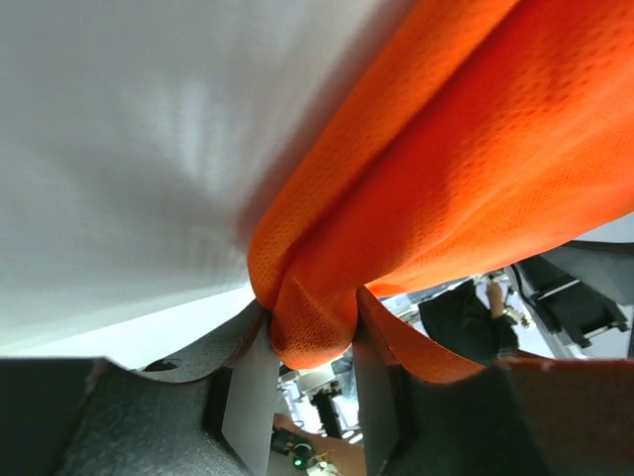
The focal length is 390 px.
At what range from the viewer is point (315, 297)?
110mm

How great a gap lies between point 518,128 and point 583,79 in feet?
0.05

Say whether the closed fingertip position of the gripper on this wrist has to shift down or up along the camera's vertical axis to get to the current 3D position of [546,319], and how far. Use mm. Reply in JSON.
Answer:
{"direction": "down", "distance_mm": 73}

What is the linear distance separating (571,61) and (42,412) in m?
0.10

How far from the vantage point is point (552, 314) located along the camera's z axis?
492mm

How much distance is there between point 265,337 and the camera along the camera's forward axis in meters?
0.11

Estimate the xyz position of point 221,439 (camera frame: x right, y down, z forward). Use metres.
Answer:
(-0.014, 0.031, 0.063)

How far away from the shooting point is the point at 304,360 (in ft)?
0.41

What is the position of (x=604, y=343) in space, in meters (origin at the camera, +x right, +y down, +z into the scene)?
(0.360, 0.112, 0.458)

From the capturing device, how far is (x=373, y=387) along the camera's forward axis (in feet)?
0.30

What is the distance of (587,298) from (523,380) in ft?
1.85

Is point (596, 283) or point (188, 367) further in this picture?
point (596, 283)

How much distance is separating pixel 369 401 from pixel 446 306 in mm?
2082

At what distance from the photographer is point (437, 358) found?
7.5 centimetres

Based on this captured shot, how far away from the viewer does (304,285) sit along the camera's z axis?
10.9 cm

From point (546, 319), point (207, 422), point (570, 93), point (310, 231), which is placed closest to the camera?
point (207, 422)

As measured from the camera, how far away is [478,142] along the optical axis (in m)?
0.09

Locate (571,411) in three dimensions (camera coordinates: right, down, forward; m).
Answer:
(0.021, 0.013, 0.030)

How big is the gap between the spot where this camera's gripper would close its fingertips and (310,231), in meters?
0.05

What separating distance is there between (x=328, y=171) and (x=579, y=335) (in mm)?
521

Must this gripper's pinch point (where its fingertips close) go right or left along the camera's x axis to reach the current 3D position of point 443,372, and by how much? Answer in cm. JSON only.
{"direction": "right", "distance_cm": 2.4}

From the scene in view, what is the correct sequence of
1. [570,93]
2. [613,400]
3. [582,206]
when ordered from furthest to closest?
1. [582,206]
2. [570,93]
3. [613,400]

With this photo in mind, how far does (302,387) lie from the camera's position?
1.12m

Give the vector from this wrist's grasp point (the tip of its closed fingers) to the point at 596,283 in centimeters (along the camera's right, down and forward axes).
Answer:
(18.9, 0.4, 9.5)

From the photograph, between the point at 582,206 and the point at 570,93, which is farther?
the point at 582,206

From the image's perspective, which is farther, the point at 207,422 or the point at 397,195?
the point at 397,195

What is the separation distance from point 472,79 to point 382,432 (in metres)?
0.08
